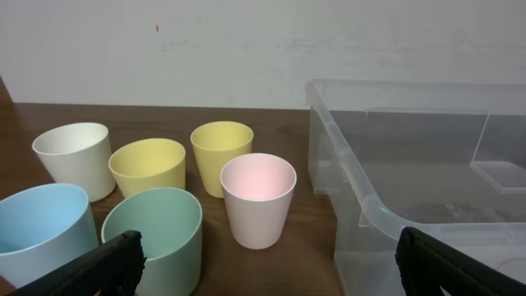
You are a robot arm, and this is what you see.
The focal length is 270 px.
Between the mint cup seen at column 161, row 213 and the pink cup seen at column 258, row 175, the one that comes first in depth is the mint cup.
A grasp on the pink cup seen at column 258, row 175 requires a jaw opening of about seven centimetres.
A ruler laid along the pink cup seen at column 258, row 175 would read about ten centimetres.
The 3D distance between the pink cup seen at column 258, row 175 and the mint cup seen at column 161, row 213 comes to eleven centimetres.
